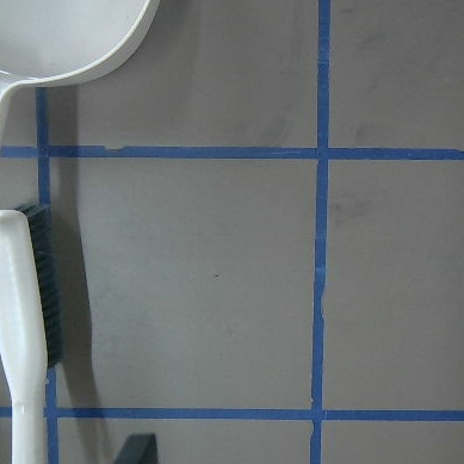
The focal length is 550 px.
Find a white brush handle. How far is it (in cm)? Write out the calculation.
Position in the image: (13, 285)
Endpoints: (4, 370), (46, 366)
Size in the image = √((46 − 4)² + (370 − 366)²) = 42 px
True size ≈ 3.2 cm
Depth = focal length × true size / size in the image = 550 × 3.2 / 42 = 41.9 cm
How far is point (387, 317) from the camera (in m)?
0.497
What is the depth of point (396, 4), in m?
0.466
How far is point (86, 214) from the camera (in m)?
0.486
